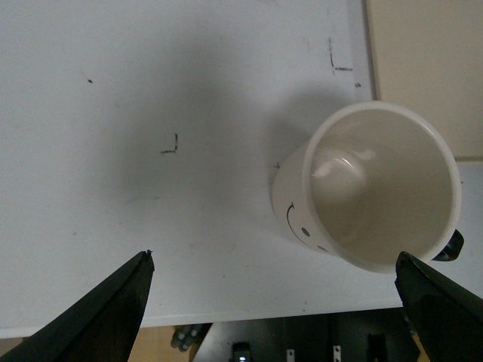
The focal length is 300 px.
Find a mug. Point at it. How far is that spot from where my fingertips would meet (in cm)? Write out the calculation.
Where the fingertips would meet: pixel (267, 248), depth: about 10.2 cm
Mug: pixel (370, 185), depth: about 24.1 cm
Forward = object depth - fingertip depth = 24.1 - 10.2 = 13.9 cm
Right of the fingertips: about 9.5 cm
Down from the fingertips: about -2.1 cm
Distance = sqrt(forward^2 + right^2 + down^2) = sqrt(13.9^2 + 9.5^2 + (-2.1)^2) = 17.0 cm
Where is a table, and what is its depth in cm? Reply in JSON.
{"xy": [113, 90], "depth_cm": 22.9}
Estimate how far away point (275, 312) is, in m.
0.226
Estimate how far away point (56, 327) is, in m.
0.065
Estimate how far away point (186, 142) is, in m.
0.234
